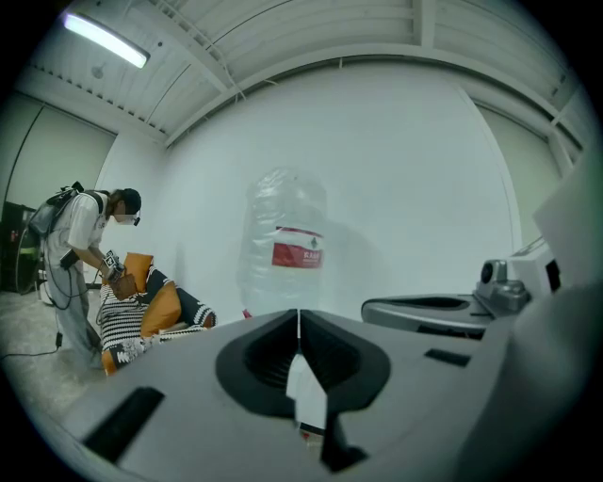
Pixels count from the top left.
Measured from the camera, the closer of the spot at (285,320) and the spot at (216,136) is the spot at (285,320).
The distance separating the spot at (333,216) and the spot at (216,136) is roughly 154.3 centimetres.
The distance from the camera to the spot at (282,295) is 35.0 centimetres.
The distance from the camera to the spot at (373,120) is 58.1 centimetres.
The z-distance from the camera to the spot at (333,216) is 60.0 centimetres.
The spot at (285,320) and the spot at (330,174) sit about 67.4 centimetres from each other.
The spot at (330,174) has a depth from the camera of 63.2 centimetres.
